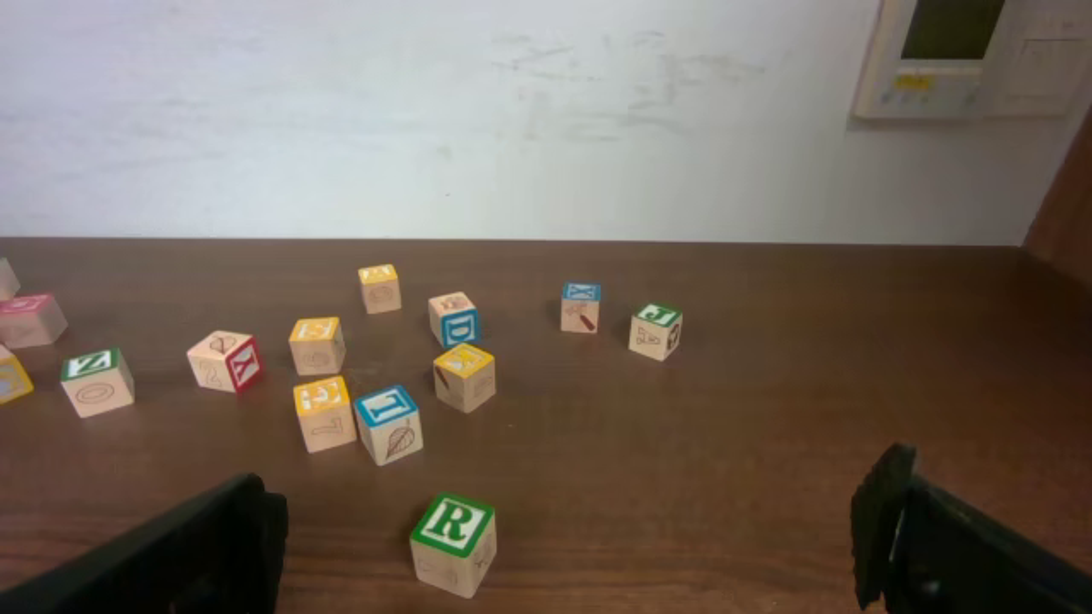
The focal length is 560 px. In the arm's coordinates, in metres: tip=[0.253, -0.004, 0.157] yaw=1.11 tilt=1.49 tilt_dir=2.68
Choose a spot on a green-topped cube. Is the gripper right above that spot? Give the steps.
Green-topped cube: pixel (453, 539)
Spot straight below the gripper: below the image
Error right in the image ≈ -0.041 m
Error up in the image ≈ 0.100 m
Image right, in the arm's axes = (cos(yaw), sin(yaw)) = (cos(1.11), sin(1.11)) = (0.445, 0.896)
Image up, in the arm's axes = (-sin(yaw), cos(yaw)) = (-0.896, 0.445)
Move = error right · image right + error up · image up = -0.041 · (0.445, 0.896) + 0.100 · (-0.896, 0.445) = (-0.108, 0.008) m
New position = tip + move = (0.253, -0.004) + (-0.108, 0.008) = (0.145, 0.004) m
Length of the move = √((-0.108)² + 0.008²) = 0.108 m
Lined up (within 0.02 m)? 0.108 ≥ 0.02, so no
